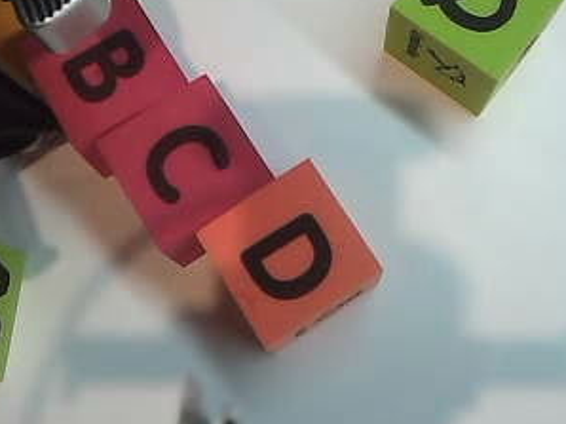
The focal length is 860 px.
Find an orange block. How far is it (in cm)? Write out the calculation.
Location: (293, 259)
Edges: (249, 196), (327, 313)
Size in the image = √((327 - 249)² + (313 - 196)²) = 141 px
True size ≈ 5.1 cm
Distance = focal length × true size / size in the image = 860 × 5.1 / 141 = 31.1 cm
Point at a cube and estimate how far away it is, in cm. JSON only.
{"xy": [475, 8], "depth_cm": 34.0}
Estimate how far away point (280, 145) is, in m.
0.379
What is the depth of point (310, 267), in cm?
31.3
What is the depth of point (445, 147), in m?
0.376
